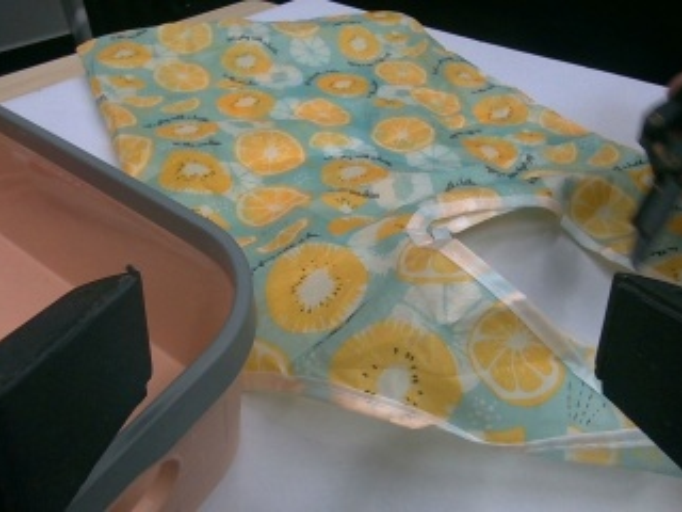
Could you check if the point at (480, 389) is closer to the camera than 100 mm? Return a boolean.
false
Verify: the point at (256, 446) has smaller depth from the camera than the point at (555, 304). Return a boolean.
true
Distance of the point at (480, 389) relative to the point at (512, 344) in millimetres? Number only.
32
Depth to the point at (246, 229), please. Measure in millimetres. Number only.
263
